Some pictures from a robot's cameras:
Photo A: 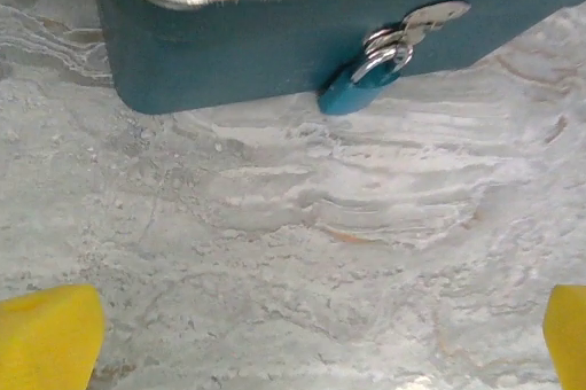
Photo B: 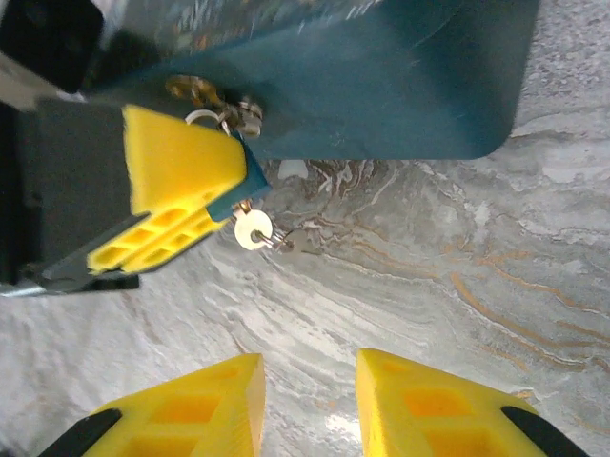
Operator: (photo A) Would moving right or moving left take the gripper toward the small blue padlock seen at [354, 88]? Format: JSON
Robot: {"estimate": "right"}
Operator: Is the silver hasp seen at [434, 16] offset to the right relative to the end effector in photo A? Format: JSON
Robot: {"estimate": true}
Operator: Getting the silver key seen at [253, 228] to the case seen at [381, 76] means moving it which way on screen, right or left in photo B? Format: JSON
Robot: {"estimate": "right"}
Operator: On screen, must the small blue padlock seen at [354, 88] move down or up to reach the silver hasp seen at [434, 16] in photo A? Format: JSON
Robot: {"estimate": "up"}
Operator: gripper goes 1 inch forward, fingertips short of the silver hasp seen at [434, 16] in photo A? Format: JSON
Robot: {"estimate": true}
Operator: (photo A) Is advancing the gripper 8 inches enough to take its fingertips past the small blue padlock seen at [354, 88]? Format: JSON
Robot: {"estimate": true}
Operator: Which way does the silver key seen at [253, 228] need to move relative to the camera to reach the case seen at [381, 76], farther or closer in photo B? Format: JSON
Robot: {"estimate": "closer"}
